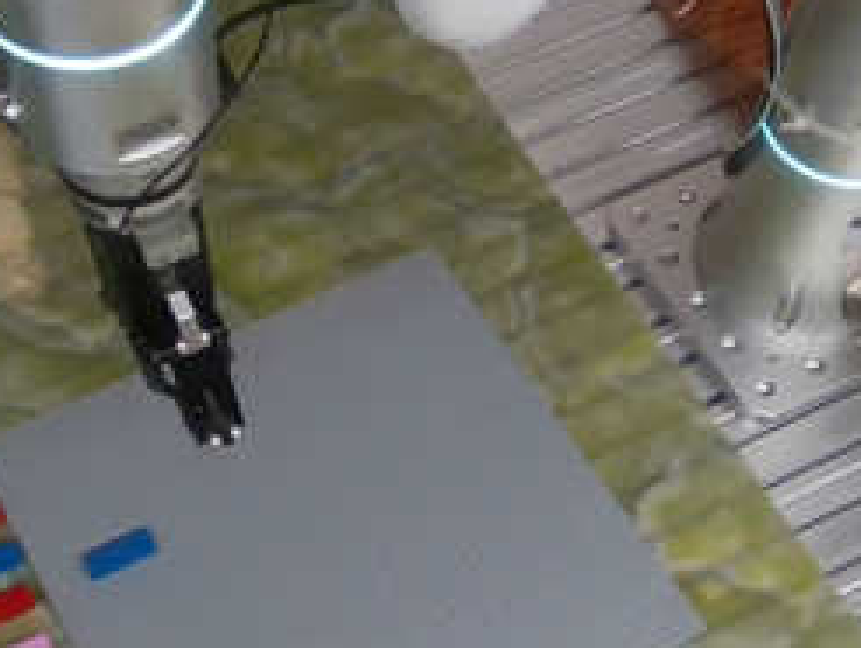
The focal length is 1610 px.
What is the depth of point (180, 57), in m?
0.700
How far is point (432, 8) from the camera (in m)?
0.630
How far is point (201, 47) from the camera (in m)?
0.719
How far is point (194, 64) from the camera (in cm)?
71.3
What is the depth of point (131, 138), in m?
0.720
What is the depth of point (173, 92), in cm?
71.2
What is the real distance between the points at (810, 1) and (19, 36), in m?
0.540
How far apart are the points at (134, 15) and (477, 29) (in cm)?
14.1
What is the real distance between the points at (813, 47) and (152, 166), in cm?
47.6
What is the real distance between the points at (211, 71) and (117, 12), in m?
0.084
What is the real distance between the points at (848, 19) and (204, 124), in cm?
44.1
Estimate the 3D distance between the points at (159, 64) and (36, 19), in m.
0.059
